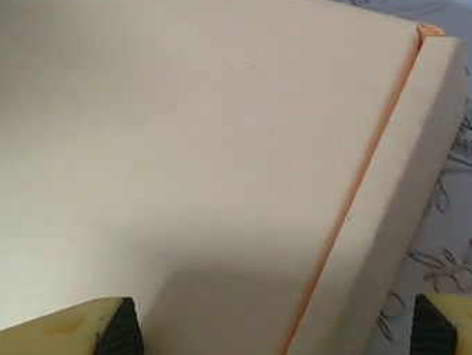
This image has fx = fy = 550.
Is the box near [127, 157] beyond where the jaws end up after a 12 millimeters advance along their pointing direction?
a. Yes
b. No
a. Yes
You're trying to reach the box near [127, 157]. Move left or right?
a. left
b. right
a. left
